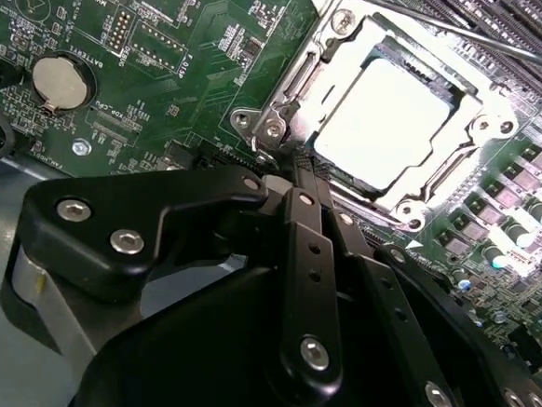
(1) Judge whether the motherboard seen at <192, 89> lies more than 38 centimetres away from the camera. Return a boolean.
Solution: false
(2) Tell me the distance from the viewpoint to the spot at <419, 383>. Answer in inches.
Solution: 2.6 inches
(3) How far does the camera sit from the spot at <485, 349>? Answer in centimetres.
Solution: 8.8 centimetres
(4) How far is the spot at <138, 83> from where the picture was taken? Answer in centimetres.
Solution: 17.1 centimetres
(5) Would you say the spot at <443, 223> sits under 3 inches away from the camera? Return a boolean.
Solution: false
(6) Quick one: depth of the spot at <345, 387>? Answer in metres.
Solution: 0.068 metres
